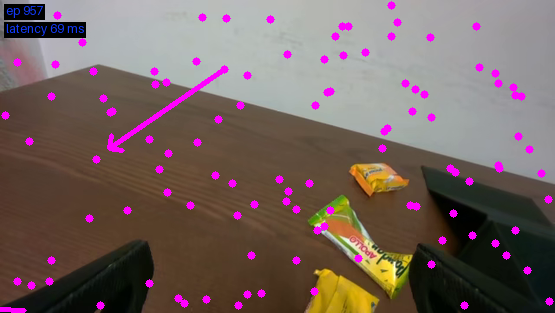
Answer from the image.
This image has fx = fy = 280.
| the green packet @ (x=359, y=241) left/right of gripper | right |
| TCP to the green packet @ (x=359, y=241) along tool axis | 16.3 cm |
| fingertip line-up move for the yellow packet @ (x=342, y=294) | 5.5 cm right / 14.3 cm down |
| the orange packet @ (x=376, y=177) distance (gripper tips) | 36.0 cm |
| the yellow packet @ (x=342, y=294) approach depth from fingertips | 9.7 cm |
